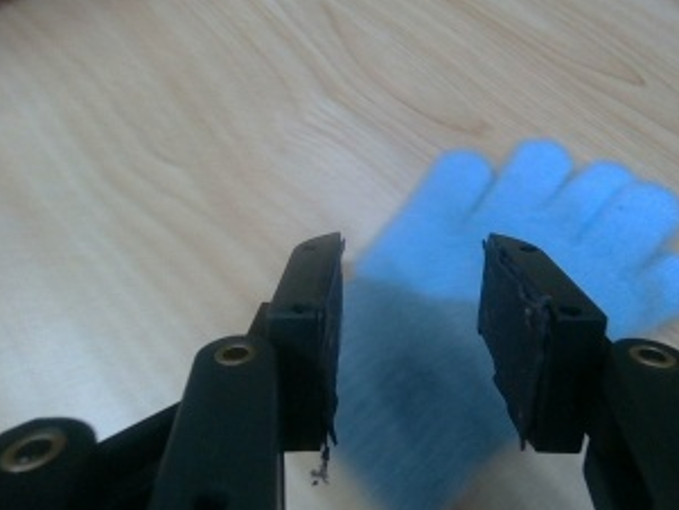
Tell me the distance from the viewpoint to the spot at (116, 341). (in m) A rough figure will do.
Close to 0.15 m.
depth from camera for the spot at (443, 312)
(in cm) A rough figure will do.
Maybe 14 cm.
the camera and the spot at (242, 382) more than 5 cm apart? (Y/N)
Y
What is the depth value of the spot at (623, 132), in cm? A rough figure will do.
Roughly 17 cm.
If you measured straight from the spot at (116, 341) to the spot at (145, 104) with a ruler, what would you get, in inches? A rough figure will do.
About 4 in.
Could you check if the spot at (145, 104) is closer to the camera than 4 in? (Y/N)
N
